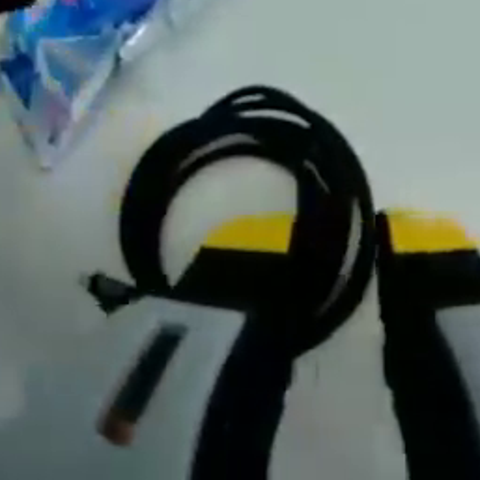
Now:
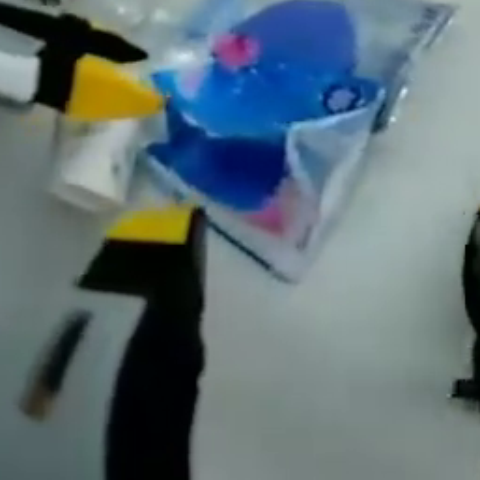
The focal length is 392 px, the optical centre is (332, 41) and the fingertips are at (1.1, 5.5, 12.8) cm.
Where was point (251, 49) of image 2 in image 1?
out of view
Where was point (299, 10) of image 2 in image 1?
out of view
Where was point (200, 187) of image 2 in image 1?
[21, 93]
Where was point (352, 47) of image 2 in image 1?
out of view
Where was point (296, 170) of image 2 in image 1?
[44, 77]
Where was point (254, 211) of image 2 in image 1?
[38, 112]
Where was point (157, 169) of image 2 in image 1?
[2, 77]
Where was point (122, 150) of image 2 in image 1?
out of view
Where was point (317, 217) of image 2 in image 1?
[68, 120]
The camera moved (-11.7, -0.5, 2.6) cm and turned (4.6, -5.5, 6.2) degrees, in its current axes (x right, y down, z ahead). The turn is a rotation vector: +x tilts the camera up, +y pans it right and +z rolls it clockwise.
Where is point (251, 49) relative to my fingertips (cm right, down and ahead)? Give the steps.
Same point in image 1: out of view, so can't triangulate
Depth ≈ 24.7 cm
Right of the camera = (x - centre x) × depth / focal length = (251 - 332) × 24.7 / 392 = -5.1 cm
Down from the camera = (y - centre y) × depth / focal length = (49 - 41) × 24.7 / 392 = 0.5 cm
Offset = (right, down, depth) - fingertips = (-5.1, 0.5, 24.7) - (1.1, 5.5, 12.8) = (-6.2, -5.0, 11.9) cm
Between the fingers? no
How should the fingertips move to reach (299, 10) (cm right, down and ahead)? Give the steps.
Same point in image 1: out of view, so can't triangulate
Depth ≈ 28.7 cm
Right of the camera = (x - centre x) × depth / focal length = (299 - 332) × 28.7 / 392 = -2.4 cm
Down from the camera = (y - centre y) × depth / focal length = (10 - 41) × 28.7 / 392 = -2.3 cm
Offset = (right, down, depth) - fingertips = (-2.4, -2.3, 28.7) - (1.1, 5.5, 12.8) = (-3.5, -7.8, 15.9) cm
Between the fingers? no
